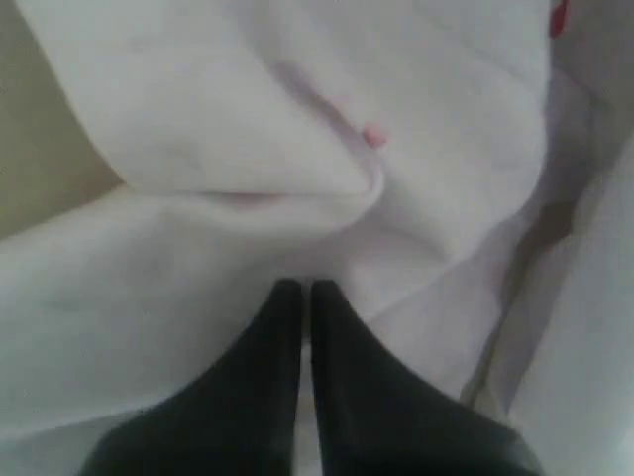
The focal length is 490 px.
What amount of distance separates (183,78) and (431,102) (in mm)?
62

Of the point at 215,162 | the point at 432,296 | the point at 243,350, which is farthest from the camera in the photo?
the point at 432,296

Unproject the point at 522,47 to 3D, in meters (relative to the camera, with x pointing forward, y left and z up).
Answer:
(0.130, -0.055, 0.044)

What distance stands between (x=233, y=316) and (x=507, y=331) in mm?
94

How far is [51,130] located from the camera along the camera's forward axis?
0.321 ft

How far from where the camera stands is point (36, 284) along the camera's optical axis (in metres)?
0.10

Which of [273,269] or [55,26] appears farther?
[273,269]

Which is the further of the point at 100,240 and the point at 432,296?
the point at 432,296

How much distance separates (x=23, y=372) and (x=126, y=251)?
3.2 cm

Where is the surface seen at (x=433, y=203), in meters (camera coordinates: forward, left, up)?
(0.130, -0.032, 0.003)

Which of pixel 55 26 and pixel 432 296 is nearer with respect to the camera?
pixel 55 26

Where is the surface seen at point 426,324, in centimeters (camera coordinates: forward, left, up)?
(14.7, -3.4, -3.3)

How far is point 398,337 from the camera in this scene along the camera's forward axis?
14.4 centimetres

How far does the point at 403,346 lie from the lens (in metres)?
0.14

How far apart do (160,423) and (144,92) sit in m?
0.07

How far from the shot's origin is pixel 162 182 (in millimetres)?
107

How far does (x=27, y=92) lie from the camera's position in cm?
9.5

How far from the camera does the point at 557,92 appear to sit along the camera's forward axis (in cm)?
14.2

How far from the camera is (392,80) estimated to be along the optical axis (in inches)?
4.79

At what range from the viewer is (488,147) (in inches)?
5.24

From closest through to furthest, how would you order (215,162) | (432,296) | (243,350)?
(243,350) < (215,162) < (432,296)

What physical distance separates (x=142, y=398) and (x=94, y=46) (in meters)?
0.08

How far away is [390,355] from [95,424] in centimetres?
7.2
